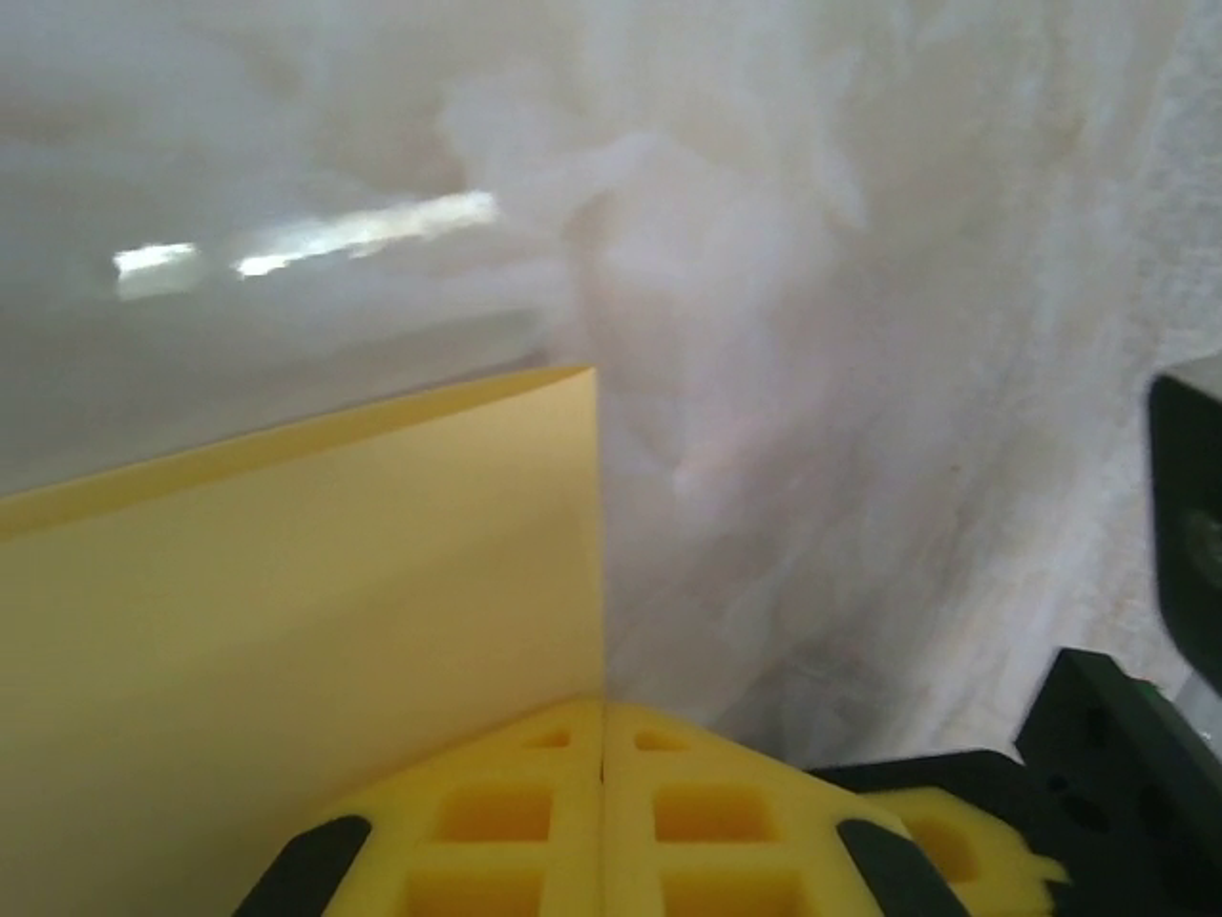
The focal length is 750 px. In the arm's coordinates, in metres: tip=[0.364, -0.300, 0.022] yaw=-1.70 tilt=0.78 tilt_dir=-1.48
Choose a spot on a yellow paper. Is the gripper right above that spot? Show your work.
Yellow paper: pixel (252, 621)
Where the gripper would land: (580, 722)
Offset right in the picture: about -0.037 m
Offset up in the picture: about 0.029 m
Picture right, in the arm's axes = (cos(yaw), sin(yaw)) = (cos(-1.70), sin(-1.70)) = (-0.129, -0.992)
Picture up, in the arm's axes = (-sin(yaw), cos(yaw)) = (0.992, -0.129)
Move = offset right * picture right + offset up * picture up = -0.037 * (-0.129, -0.992) + 0.029 * (0.992, -0.129) = (0.034, 0.033) m
Target = tip + move = (0.364, -0.300) + (0.034, 0.033) = (0.398, -0.267) m
Length of the move = sqrt(0.034^2 + 0.033^2) = 0.047 m
Lined up (within 0.02 m)? 0.047 >= 0.02, so no
